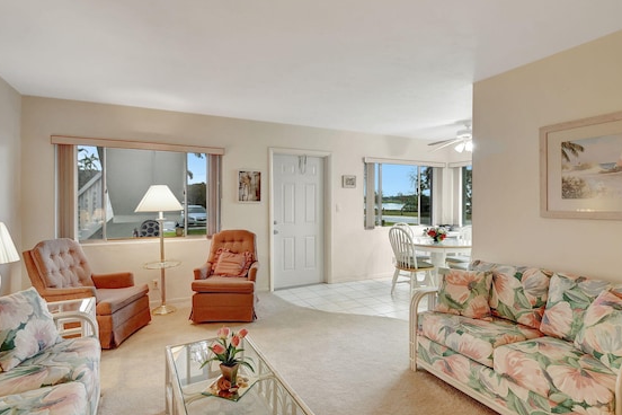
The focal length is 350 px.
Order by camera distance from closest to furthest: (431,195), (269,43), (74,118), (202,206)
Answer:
(269,43)
(74,118)
(202,206)
(431,195)

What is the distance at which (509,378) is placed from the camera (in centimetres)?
200

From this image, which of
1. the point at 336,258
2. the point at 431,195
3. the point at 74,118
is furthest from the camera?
the point at 431,195

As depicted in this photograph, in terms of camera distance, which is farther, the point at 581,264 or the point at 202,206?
the point at 202,206

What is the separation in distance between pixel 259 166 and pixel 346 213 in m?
1.64

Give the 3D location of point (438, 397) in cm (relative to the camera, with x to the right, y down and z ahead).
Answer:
(85, 125, 234)

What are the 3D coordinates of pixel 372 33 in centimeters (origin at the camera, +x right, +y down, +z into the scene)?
(42, -119, 232)

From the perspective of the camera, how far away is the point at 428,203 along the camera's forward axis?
6.61 metres

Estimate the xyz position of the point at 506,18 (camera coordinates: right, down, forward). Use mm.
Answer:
(1215, -1175, 2116)

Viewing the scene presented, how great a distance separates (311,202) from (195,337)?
109 inches

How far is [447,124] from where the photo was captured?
16.6ft

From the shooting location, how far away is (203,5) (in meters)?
1.96

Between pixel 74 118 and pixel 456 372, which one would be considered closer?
pixel 456 372

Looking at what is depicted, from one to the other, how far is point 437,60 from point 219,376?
2.77 meters

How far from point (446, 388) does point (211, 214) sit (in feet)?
11.0

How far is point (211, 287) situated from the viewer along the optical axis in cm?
360

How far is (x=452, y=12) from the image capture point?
206 cm

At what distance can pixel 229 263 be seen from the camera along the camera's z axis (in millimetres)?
4043

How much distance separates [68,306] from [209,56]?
2.17 m

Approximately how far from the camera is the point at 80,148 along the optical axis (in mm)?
4007

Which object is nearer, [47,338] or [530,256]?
[47,338]

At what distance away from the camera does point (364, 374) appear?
104 inches

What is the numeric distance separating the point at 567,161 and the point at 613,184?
1.07 ft
